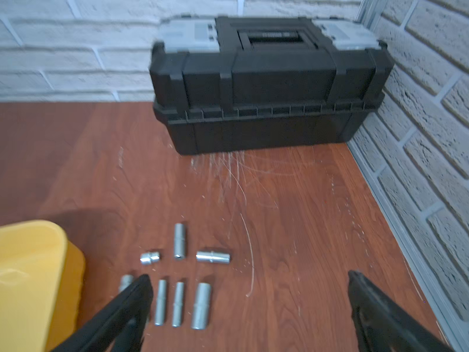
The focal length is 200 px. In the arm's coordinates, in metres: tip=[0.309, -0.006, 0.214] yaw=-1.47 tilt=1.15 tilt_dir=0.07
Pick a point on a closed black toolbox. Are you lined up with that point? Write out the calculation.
Closed black toolbox: pixel (266, 85)
Where the gripper would land, going straight down: (244, 325)
Offset right in the image ≈ 0.022 m
Offset up in the image ≈ 0.279 m
Image right, in the arm's axes = (cos(yaw), sin(yaw)) = (cos(-1.47), sin(-1.47)) = (0.101, -0.995)
Image up, in the arm's axes = (-sin(yaw), cos(yaw)) = (0.995, 0.101)
Move = offset right · image right + offset up · image up = 0.022 · (0.101, -0.995) + 0.279 · (0.995, 0.101) = (0.280, 0.006) m
Goal = tip + move = (0.309, -0.006) + (0.280, 0.006) = (0.589, 0.000) m
Distance to move = √(0.280² + 0.006²) = 0.280 m
Lined up (within 0.02 m)? 0.280 ≥ 0.02, so no
